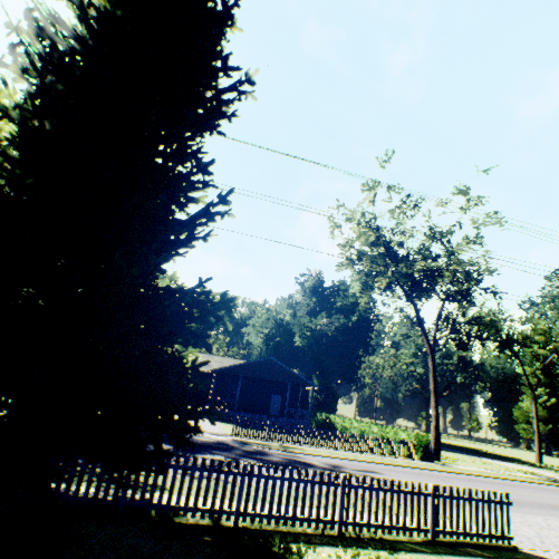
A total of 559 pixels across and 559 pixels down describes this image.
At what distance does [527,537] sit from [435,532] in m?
3.83

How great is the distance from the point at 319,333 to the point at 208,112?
4389 centimetres

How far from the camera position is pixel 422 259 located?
30779 mm

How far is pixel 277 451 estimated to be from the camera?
65.5 feet

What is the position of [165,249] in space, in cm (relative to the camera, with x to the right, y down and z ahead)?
(-251, -65, 790)

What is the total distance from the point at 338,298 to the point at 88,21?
47.9m

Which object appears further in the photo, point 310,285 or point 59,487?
point 310,285

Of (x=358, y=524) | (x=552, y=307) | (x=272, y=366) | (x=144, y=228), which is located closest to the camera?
(x=144, y=228)

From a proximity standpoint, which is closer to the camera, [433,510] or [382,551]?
[382,551]

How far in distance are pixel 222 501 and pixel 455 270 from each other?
25.5 m

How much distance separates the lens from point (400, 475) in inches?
711

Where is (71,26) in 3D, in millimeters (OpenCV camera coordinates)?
(-4371, -5326, 7609)

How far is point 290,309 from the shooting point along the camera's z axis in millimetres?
62221

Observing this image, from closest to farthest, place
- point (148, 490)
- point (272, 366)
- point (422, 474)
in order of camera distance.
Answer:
point (148, 490) → point (422, 474) → point (272, 366)

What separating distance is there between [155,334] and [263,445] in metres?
16.9

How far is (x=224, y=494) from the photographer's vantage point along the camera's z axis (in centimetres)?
814

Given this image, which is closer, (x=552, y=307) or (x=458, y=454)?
(x=458, y=454)

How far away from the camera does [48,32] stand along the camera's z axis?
25.8 feet

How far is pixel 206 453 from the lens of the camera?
16.1 meters

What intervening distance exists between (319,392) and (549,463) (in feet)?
106

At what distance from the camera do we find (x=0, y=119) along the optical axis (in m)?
6.49

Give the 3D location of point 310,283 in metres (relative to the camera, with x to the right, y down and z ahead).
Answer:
(4.93, 0.82, 55.84)

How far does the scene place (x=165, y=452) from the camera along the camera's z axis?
5.87 meters
